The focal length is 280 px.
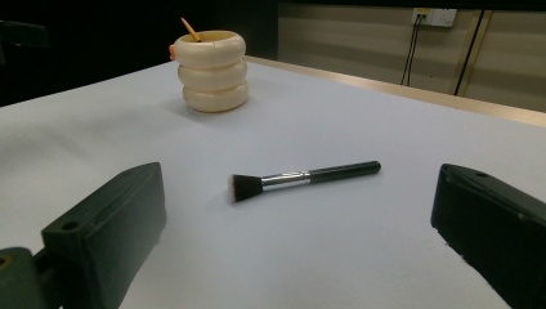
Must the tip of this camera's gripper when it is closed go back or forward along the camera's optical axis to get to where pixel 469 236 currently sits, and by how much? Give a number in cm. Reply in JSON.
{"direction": "back", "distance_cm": 4.2}

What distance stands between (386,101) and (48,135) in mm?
483

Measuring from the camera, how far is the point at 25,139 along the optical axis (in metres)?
0.375

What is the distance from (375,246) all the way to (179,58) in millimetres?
327

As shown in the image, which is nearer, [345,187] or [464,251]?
[464,251]

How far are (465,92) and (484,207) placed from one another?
1.545m

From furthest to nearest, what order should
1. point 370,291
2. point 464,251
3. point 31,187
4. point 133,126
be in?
point 133,126, point 31,187, point 370,291, point 464,251

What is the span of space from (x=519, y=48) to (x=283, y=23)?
3.775ft

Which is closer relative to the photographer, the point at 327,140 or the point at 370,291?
the point at 370,291

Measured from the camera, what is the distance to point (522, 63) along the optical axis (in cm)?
114.4

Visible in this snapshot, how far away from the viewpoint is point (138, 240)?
0.075 m

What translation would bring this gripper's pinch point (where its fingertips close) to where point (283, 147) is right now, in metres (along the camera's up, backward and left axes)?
(0.017, -0.212, -0.005)

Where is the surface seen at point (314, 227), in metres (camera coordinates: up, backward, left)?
(-0.058, -0.225, -0.035)

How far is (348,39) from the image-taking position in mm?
1502

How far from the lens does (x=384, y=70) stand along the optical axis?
1.467 m

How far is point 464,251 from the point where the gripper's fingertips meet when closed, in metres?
0.060

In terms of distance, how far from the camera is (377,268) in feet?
0.628

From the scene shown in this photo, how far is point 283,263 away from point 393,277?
7.4cm

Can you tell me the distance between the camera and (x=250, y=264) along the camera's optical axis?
200 mm

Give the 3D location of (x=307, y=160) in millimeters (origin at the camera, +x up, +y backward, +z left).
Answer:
(-6, -301, -38)

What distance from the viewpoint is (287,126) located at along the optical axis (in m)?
0.365

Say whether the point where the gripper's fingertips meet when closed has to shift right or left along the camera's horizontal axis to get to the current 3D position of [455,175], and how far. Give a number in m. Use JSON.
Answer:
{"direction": "right", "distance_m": 0.040}

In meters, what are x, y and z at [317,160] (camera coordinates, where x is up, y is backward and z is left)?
(-0.006, -0.300, -0.049)

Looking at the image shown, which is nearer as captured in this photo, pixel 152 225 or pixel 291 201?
pixel 152 225

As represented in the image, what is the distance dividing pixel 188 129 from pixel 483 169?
33.8 centimetres

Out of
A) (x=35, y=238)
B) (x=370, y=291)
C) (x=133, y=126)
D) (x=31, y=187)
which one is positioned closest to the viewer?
(x=370, y=291)

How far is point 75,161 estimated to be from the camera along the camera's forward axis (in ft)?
1.065
